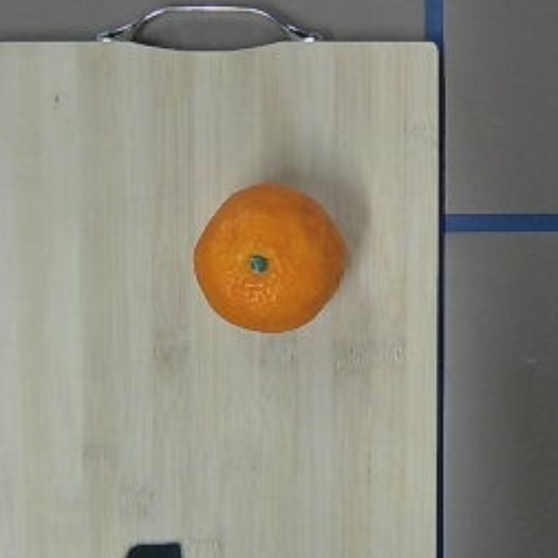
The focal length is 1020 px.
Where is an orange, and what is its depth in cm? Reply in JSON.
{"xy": [270, 252], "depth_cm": 47.1}
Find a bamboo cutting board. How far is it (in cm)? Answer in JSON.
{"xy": [144, 422], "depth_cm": 54.8}
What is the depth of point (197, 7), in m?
0.538
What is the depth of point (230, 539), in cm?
55.1
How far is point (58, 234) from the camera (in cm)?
54.3
